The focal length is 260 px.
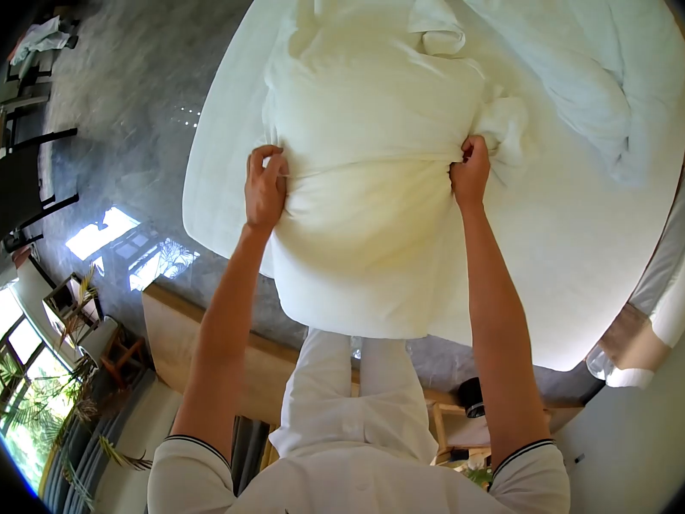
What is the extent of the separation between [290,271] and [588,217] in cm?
85.2

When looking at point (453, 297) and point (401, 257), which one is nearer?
point (401, 257)

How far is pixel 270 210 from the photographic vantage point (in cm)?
46.1

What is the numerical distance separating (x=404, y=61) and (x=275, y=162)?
11.31 inches

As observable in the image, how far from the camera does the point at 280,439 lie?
489 mm

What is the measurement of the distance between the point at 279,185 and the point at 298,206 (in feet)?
0.201

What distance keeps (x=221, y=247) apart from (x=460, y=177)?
1.980 ft

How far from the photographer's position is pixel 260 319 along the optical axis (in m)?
1.542

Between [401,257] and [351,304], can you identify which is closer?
[401,257]

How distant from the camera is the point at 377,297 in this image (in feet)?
1.688

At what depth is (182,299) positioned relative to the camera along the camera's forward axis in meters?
1.468

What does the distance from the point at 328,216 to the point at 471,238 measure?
0.250m

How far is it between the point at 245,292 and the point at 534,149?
0.666m

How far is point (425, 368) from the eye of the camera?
166.9 centimetres

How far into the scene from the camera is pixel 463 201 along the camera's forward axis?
0.433 meters

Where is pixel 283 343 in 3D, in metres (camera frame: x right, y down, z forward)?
(-0.386, 0.558, 1.605)

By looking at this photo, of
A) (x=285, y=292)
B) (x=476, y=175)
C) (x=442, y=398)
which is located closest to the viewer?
(x=476, y=175)

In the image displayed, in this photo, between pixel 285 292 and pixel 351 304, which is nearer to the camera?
pixel 351 304

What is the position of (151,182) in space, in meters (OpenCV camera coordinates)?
(-1.117, -0.421, 1.176)

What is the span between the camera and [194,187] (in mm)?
605

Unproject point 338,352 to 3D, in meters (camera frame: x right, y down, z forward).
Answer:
(-0.012, 0.275, 0.726)

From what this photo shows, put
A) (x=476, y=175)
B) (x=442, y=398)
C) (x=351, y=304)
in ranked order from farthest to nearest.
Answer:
1. (x=442, y=398)
2. (x=351, y=304)
3. (x=476, y=175)

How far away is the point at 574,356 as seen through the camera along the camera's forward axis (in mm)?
834
